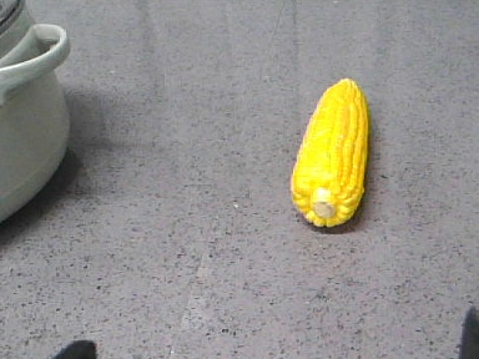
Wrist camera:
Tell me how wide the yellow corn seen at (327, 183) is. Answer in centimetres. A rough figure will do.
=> Just about 5 cm.
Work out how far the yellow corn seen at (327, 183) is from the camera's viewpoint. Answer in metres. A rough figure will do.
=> Depth: 0.41 m.
